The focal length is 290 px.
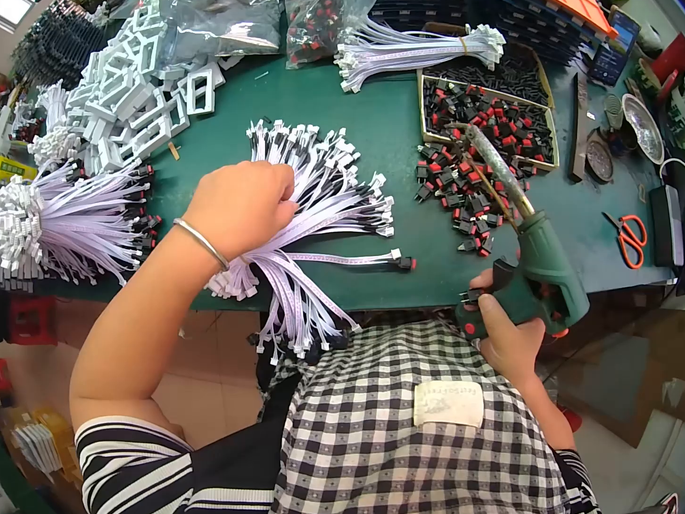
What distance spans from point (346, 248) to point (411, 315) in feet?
0.44

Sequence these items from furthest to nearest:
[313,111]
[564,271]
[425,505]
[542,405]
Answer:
[313,111] > [542,405] > [564,271] > [425,505]

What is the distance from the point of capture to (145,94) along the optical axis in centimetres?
30.0

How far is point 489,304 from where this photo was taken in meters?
0.23

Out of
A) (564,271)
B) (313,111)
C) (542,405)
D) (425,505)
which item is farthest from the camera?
(313,111)

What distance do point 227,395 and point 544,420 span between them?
1.24 m

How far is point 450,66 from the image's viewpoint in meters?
0.31

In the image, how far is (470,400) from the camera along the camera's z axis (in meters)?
0.19

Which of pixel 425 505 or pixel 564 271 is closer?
pixel 425 505

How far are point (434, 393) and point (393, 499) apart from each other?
0.289 ft

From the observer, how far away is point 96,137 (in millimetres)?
312

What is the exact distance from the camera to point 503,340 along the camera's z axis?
21.9 centimetres

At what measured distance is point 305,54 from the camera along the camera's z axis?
32.0 cm

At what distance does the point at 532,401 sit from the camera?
22.5 cm

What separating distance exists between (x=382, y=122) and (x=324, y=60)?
0.13 meters

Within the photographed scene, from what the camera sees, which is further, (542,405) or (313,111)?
(313,111)

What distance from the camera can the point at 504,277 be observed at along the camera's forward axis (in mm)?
225

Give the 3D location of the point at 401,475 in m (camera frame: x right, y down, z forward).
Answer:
(0.041, 0.138, 0.143)

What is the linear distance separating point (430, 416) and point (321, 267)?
195mm

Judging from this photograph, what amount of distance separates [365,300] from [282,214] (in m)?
0.13

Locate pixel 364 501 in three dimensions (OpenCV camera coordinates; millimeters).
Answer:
(17, 147, 128)

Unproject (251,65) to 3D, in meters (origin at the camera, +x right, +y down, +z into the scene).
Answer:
(-0.129, -0.289, 0.348)
